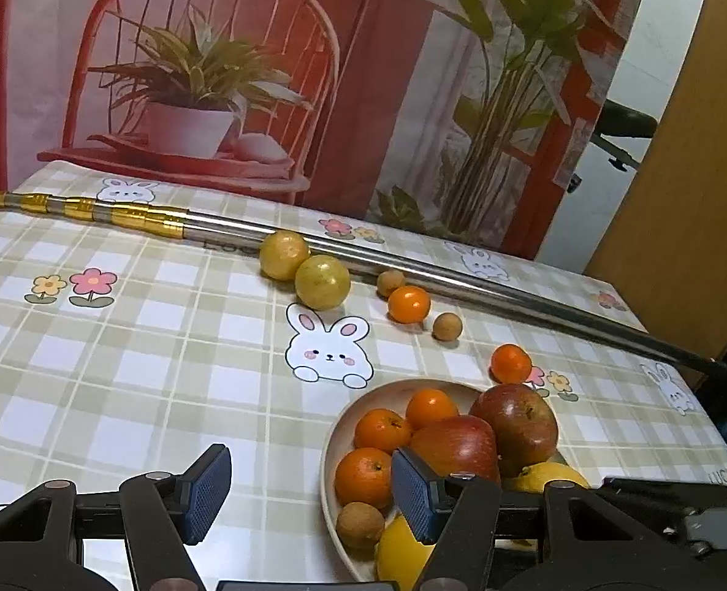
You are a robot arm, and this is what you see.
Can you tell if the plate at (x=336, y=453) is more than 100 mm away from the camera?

yes

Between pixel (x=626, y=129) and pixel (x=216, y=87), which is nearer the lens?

pixel (x=216, y=87)

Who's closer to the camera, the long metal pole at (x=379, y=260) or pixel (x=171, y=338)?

pixel (x=171, y=338)

